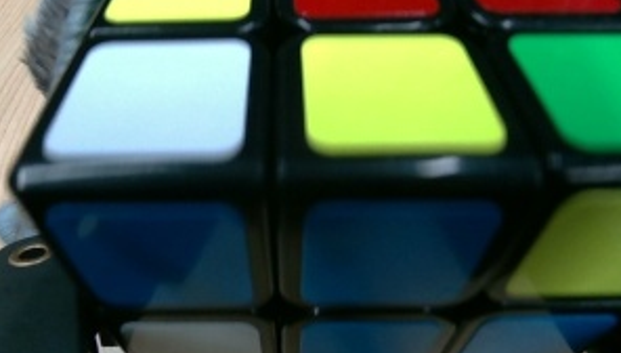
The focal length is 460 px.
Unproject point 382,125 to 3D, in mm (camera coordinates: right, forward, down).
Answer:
(7, 46, -5)

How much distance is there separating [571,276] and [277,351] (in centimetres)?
4.3

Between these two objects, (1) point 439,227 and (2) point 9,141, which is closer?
(1) point 439,227

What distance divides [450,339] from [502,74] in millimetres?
40

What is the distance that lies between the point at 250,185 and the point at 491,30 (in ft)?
0.12

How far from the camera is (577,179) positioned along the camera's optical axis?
0.144 ft

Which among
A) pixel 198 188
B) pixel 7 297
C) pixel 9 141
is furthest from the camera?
pixel 9 141

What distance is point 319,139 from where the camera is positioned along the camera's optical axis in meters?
0.04

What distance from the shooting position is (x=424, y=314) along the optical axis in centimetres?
6.3

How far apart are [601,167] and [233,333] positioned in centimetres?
5.1

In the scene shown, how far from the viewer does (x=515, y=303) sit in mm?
61

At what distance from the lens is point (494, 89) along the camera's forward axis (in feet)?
0.16

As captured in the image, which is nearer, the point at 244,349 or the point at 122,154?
the point at 122,154

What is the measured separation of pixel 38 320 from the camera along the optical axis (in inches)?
2.42

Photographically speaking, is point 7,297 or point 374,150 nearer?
point 374,150

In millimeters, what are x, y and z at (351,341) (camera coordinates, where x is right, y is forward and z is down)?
(6, 69, 25)

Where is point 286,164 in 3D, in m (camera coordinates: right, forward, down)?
(-0.002, 0.044, -0.001)

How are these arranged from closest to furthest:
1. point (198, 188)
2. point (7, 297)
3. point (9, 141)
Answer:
1. point (198, 188)
2. point (7, 297)
3. point (9, 141)

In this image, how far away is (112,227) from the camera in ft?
0.15

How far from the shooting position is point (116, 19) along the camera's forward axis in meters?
0.06

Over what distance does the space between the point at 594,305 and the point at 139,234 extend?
0.06m

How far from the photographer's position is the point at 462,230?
48mm

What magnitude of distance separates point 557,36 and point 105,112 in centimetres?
5.3
